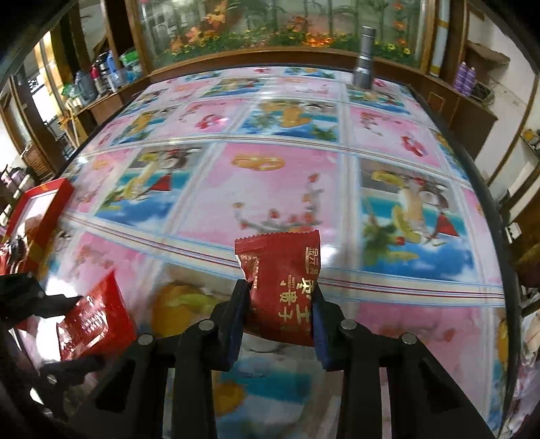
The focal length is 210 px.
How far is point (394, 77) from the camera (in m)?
0.782
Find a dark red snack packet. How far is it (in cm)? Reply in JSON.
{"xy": [284, 284], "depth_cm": 10.5}
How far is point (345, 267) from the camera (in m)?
0.146
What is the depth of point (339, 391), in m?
0.099
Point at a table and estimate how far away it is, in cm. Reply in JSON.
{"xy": [270, 182], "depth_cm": 19.5}
